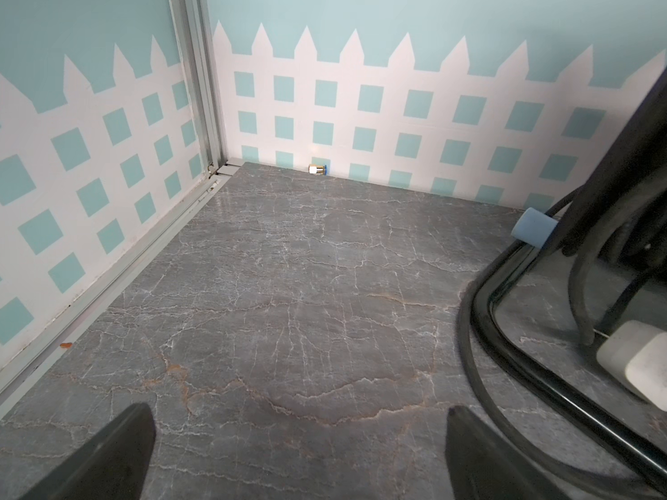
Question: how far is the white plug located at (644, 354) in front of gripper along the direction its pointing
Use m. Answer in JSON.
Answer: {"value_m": 0.076}

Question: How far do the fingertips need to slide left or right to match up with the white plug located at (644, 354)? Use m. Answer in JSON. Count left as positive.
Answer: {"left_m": -0.216}

